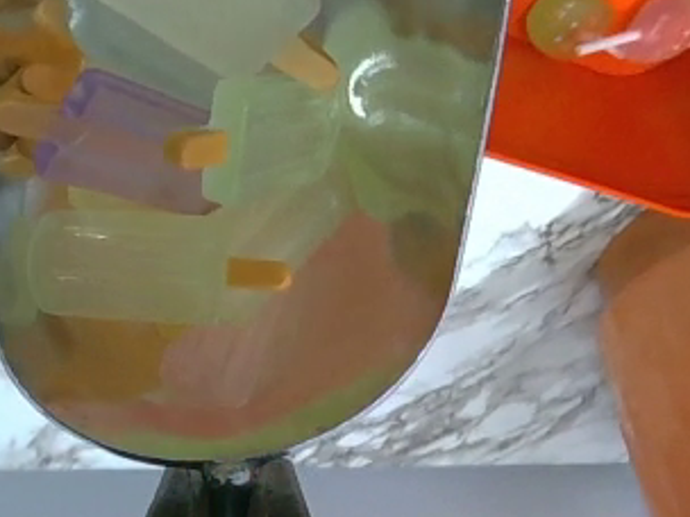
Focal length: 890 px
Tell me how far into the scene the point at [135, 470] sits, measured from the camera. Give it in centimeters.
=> roughly 49.1 centimeters
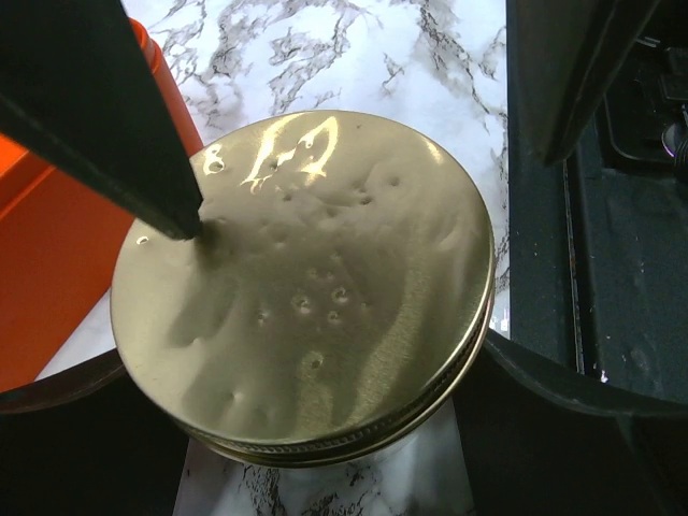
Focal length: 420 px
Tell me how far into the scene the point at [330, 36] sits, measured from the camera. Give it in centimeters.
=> roughly 24.4 centimeters
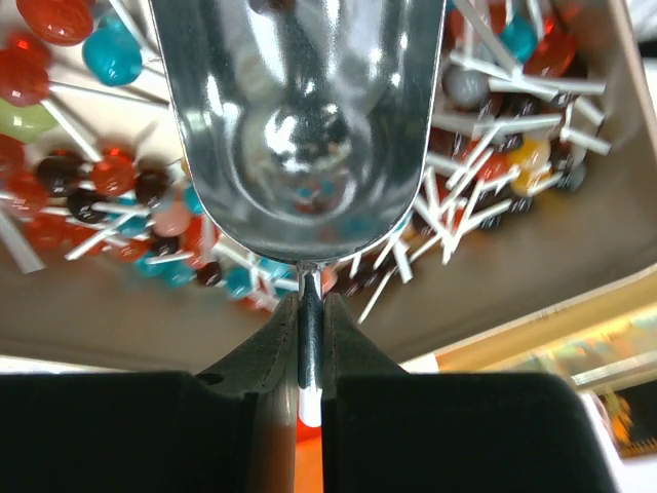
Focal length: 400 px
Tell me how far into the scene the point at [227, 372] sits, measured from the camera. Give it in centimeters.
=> roughly 7.7 centimeters
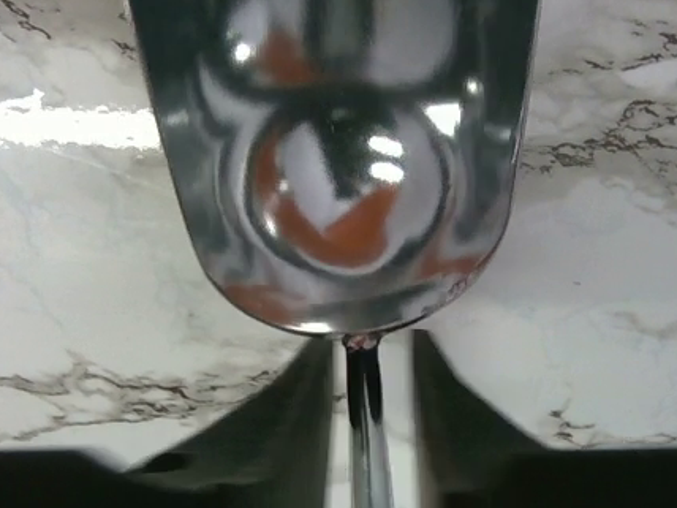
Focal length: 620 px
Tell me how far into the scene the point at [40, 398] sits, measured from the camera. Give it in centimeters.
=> roughly 18.7 centimeters
